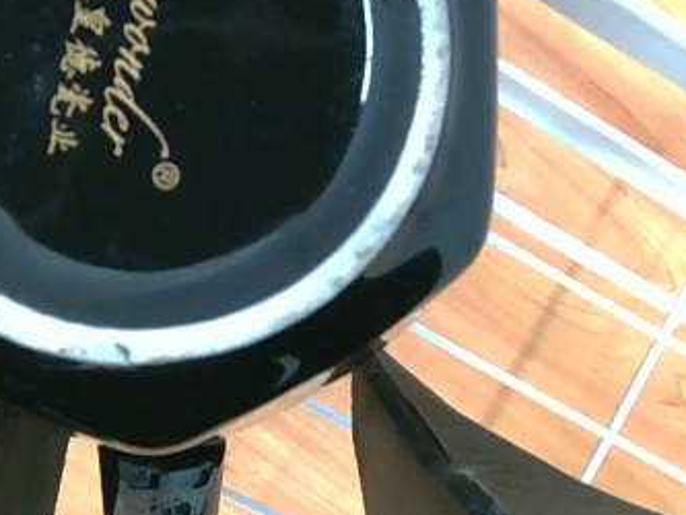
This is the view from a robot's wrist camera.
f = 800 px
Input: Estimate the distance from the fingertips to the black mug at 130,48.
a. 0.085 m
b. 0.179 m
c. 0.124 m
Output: a
